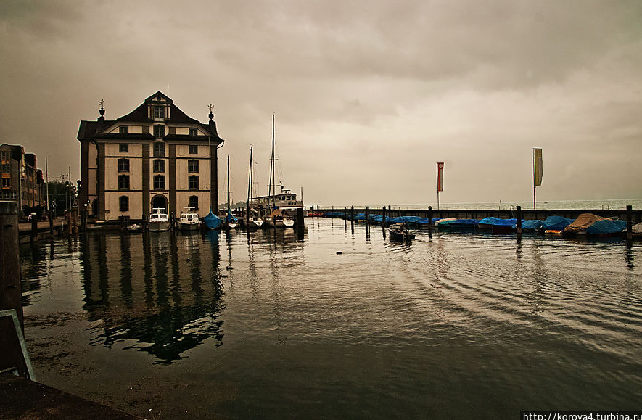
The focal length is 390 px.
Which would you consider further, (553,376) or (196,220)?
(196,220)

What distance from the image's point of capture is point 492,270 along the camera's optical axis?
18608 mm

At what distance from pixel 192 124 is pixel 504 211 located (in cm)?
5561

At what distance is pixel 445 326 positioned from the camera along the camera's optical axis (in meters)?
9.88

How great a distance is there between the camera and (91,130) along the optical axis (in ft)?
209

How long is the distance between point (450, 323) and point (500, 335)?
1.32 metres

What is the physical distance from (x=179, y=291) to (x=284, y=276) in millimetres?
4781

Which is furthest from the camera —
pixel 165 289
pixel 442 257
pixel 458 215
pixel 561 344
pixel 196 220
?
pixel 458 215

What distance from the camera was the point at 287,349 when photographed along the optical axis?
844cm

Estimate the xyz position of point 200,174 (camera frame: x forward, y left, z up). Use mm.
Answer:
(59447, 18161, 5339)

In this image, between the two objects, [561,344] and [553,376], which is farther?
[561,344]

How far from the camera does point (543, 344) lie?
849 cm

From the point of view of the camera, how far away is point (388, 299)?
12.8 m

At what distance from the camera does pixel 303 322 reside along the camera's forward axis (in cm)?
1039

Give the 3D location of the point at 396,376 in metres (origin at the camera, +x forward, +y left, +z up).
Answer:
(7.04, -1.35, -2.99)

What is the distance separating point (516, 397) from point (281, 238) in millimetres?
36626

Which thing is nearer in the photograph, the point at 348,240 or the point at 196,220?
the point at 348,240

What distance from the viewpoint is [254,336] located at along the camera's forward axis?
927 cm

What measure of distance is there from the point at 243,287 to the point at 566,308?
10767 millimetres

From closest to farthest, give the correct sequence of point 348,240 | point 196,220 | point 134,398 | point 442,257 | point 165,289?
point 134,398 < point 165,289 < point 442,257 < point 348,240 < point 196,220

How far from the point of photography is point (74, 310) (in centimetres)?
1189

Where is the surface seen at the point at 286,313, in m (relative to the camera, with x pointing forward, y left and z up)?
(11.33, 1.00, -2.97)

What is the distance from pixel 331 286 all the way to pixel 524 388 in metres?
9.30
